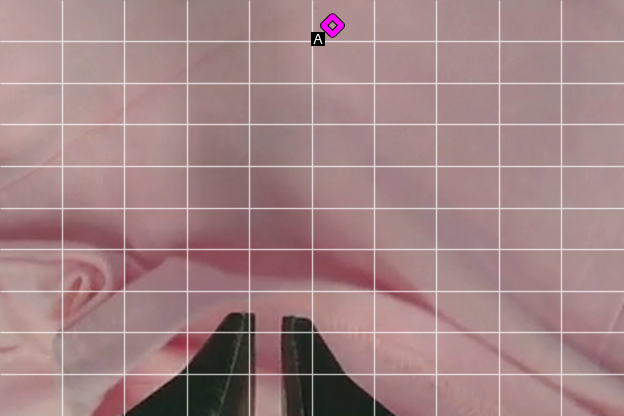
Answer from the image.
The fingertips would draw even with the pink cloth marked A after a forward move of 3.1 inches.
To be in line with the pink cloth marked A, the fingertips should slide 0.6 inches right.
